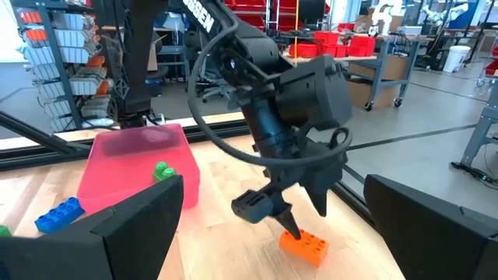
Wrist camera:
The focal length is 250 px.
[request] How long is the orange eight-stud block @ <305, 243> in reality in metres? Number only.
[reply] 0.065
[request] 0.026 m wide hole, the orange eight-stud block @ <305, 243> pass or not
(Y/N)
[reply] N
[request] the depth at the orange eight-stud block @ <305, 243> in metres? Number only.
[reply] 0.353
